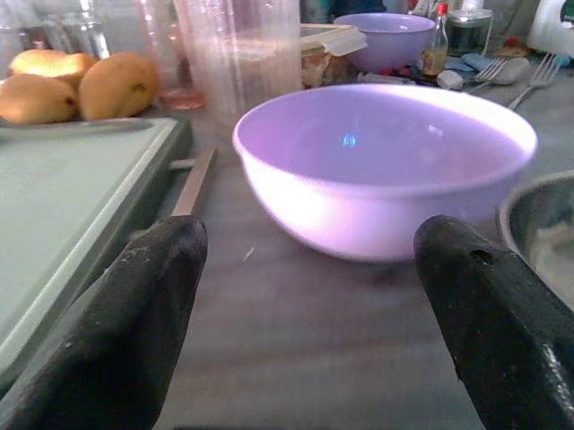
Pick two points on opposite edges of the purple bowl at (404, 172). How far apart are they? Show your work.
Actual size ~ 10.6 cm
Opposite edges: (245, 172), (517, 172)
Size in the image = 517 - 245 = 272 px
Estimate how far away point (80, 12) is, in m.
0.496
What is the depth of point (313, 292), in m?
0.170
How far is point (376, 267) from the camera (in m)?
0.180
